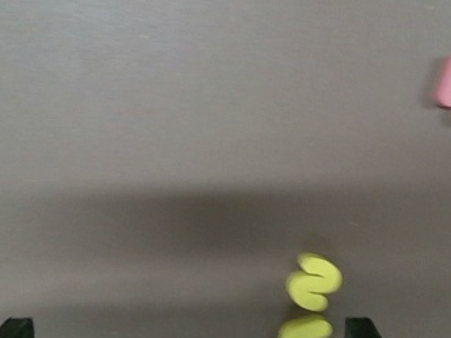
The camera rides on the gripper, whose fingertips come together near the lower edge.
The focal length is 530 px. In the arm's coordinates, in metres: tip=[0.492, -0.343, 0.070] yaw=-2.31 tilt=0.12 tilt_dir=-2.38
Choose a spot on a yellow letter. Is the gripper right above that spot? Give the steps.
Yellow letter: at (320, 279)
Going straight down, the gripper lands at: (181, 249)
Error right in the image ~ 0.064 m
Error up in the image ~ -0.016 m
Image right, in the arm's axes = (cos(yaw), sin(yaw)) = (cos(-2.31), sin(-2.31)) = (-0.674, -0.739)
Image up, in the arm's axes = (-sin(yaw), cos(yaw)) = (0.739, -0.674)
Move = error right * image right + error up * image up = 0.064 * (-0.674, -0.739) + (-0.016) * (0.739, -0.674) = (-0.055, -0.037) m
New position = tip + move = (0.492, -0.343) + (-0.055, -0.037) = (0.437, -0.380) m
Length of the move = sqrt((-0.055)**2 + (-0.037)**2) = 0.066 m
Lined up (within 0.02 m)? 0.066 >= 0.02, so no
